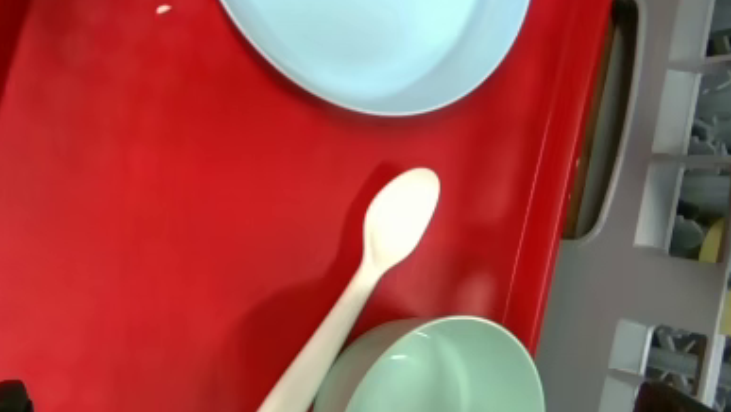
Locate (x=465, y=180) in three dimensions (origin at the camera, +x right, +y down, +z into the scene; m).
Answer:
(0.053, -0.014, 0.334)

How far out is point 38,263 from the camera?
230mm

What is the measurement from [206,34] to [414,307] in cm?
16.9

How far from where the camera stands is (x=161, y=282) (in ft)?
0.835

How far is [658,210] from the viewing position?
0.327 metres

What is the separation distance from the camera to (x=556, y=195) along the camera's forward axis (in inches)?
14.01

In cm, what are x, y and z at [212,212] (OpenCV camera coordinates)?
(-6.7, 0.3, 26.4)

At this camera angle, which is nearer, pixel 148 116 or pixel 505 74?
pixel 148 116

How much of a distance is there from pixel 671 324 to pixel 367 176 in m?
0.164

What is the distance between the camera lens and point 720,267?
0.956ft

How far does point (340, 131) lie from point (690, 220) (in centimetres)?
24.8

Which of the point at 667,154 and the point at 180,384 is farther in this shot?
the point at 667,154

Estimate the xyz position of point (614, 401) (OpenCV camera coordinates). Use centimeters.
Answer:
(12.6, 9.9, 31.8)

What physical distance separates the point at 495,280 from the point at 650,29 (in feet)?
0.544

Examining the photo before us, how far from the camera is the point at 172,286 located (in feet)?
0.843

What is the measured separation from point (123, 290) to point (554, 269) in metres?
0.239

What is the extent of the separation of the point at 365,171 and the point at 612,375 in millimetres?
166

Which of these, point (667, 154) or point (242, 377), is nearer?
point (242, 377)

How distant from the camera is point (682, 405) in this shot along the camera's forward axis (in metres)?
0.085

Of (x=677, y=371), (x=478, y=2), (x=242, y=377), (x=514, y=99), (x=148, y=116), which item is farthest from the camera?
(x=514, y=99)

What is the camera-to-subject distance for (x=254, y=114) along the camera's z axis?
0.272m

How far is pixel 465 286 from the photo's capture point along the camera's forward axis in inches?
13.28

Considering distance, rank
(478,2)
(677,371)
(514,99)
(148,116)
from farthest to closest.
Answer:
(514,99)
(478,2)
(677,371)
(148,116)
